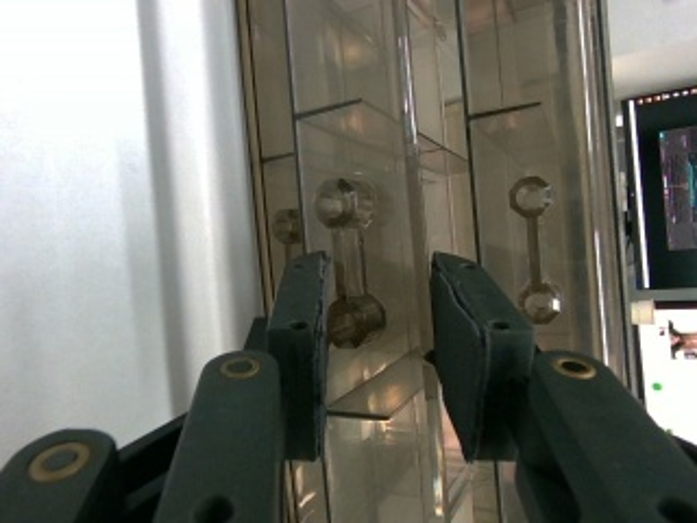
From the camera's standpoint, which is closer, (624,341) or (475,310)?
(475,310)

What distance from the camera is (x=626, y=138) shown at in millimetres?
1524

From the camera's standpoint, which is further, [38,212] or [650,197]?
[650,197]

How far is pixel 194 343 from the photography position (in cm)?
13.2

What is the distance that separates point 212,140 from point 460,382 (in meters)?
0.104

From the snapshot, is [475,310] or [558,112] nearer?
[475,310]

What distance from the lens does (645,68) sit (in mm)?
1259

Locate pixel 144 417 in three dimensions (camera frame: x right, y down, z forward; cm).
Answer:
(-5.0, 3.9, 11.6)

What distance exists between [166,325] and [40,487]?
0.076 metres

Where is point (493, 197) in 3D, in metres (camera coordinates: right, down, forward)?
(0.036, -0.016, 0.120)

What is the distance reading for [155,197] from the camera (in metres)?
0.123

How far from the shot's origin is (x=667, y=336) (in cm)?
150.8

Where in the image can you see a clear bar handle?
(347,262)

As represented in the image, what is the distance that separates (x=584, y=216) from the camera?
115mm

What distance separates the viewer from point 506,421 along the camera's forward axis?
0.250ft

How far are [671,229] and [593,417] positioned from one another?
1745 mm

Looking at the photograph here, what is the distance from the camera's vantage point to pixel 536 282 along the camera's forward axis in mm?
114

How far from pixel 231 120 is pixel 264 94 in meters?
0.014

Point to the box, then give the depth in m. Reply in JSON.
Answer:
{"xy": [488, 164], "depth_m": 0.122}
